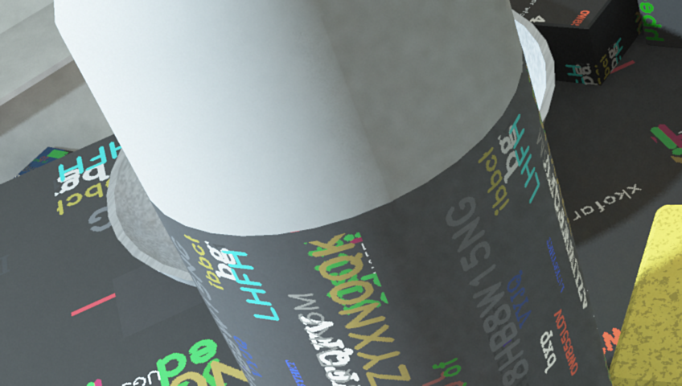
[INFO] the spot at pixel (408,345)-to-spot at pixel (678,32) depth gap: 24.4 cm
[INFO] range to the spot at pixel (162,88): 17.9 cm
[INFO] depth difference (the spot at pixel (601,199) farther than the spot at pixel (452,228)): 20.6 cm
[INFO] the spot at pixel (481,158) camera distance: 19.6 cm
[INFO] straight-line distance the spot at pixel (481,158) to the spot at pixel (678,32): 28.3 cm
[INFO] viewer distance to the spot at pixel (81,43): 18.5 cm
